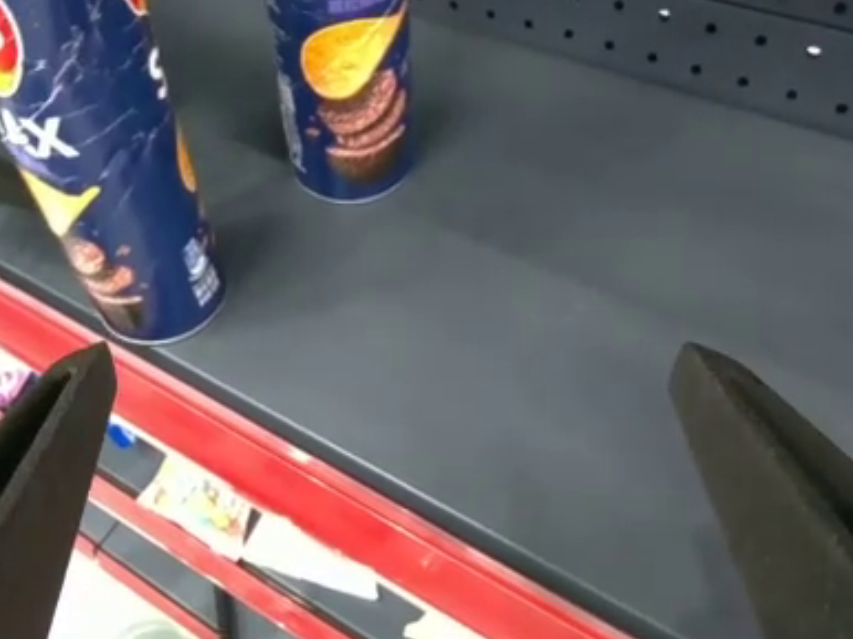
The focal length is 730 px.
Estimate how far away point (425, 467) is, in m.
0.298
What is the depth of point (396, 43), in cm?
31.1
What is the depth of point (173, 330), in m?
0.332
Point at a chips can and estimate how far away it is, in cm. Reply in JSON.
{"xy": [58, 51], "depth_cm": 20.3}
